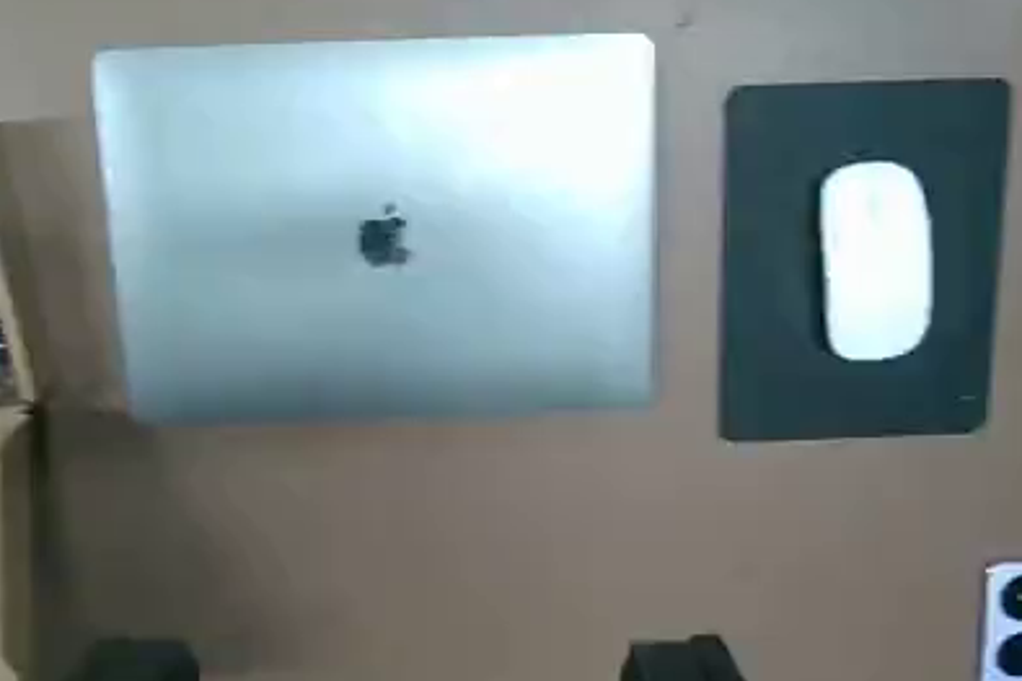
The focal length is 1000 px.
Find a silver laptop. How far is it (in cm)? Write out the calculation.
Pixel: (368, 229)
Opposite edges: (111, 236), (654, 222)
Size in the image = √((654 - 111)² + (236 - 222)²) = 543 px
Real size ≈ 30.7 cm
Distance = focal length × real size / size in the image = 1000 × 30.7 / 543 = 56.5 cm
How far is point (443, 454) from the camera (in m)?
0.600
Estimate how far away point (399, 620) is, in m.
0.624
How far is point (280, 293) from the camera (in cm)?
57.3
